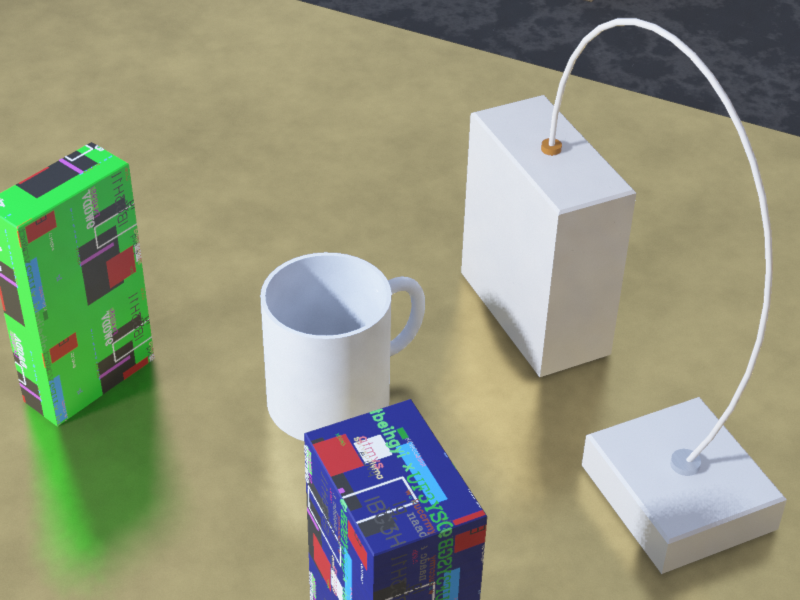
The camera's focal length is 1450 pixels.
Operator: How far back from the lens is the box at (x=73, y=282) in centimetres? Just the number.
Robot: 96.0
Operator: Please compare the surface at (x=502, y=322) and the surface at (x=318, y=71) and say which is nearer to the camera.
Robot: surface at (x=502, y=322)
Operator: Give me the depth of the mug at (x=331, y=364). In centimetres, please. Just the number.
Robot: 95.6
